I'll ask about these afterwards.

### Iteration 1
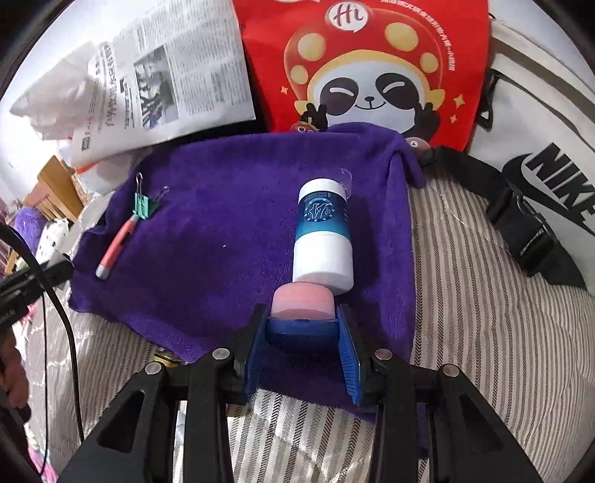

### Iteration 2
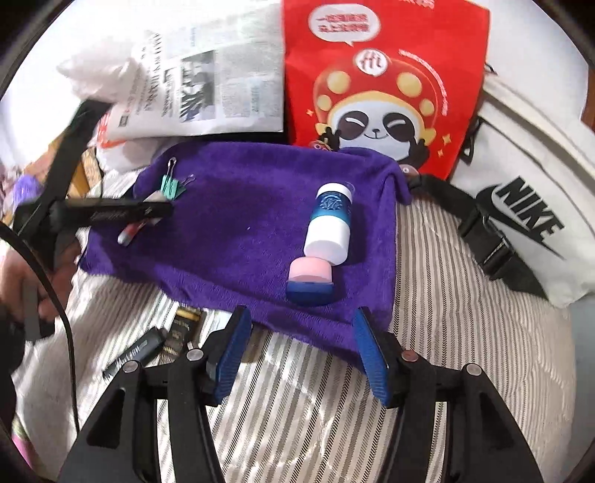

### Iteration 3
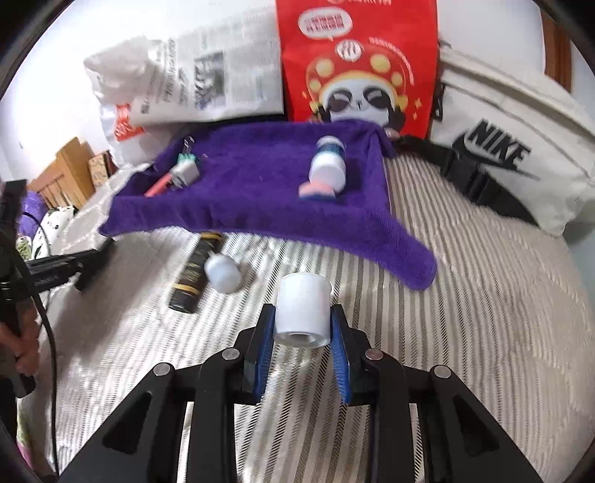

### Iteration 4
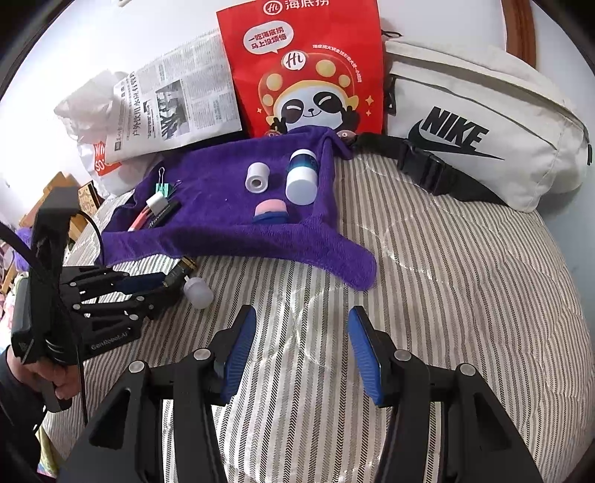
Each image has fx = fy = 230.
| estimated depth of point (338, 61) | 0.234 m |
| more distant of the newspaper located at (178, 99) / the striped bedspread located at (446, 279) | the newspaper |
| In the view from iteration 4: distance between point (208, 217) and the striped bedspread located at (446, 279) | 0.273 m |
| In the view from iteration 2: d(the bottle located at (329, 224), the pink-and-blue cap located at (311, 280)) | 0.047 m |
